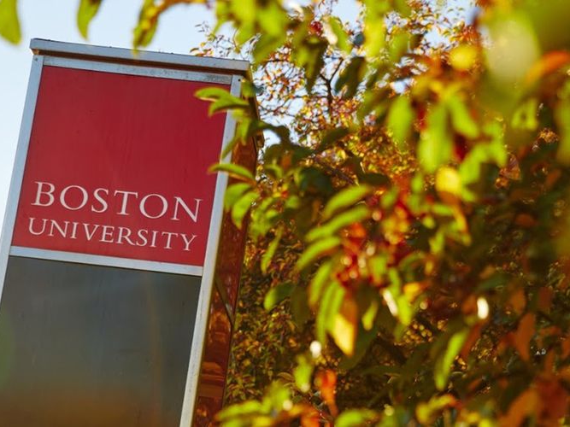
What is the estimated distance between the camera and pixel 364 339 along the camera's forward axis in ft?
6.82

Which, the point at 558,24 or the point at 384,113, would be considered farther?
the point at 384,113

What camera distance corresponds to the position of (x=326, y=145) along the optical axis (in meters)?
2.44

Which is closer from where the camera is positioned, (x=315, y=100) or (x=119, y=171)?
(x=119, y=171)

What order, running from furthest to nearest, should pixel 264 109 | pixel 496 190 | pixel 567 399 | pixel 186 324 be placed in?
1. pixel 264 109
2. pixel 186 324
3. pixel 496 190
4. pixel 567 399

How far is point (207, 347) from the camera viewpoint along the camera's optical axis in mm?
5565

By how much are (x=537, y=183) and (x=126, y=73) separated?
300 cm

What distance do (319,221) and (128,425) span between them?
2.80 m

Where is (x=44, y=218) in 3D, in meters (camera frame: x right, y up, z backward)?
(-1.03, -0.02, -5.22)

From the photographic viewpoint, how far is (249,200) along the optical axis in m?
2.17

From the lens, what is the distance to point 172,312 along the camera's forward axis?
5.16 metres

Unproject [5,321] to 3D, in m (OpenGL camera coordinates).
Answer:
(-1.19, -0.46, -5.19)

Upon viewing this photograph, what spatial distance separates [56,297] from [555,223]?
3.38m

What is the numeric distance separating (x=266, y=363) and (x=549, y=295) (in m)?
8.72

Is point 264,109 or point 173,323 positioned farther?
point 264,109

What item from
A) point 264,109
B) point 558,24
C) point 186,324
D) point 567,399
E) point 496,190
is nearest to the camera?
point 558,24

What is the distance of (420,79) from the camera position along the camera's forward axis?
172cm

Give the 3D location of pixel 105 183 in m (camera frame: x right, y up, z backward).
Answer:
(-0.78, 0.13, -5.28)

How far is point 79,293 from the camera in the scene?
5.22 meters

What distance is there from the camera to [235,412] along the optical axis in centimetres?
193

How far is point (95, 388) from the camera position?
5158mm

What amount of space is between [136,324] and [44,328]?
394 millimetres

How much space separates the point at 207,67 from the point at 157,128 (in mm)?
345
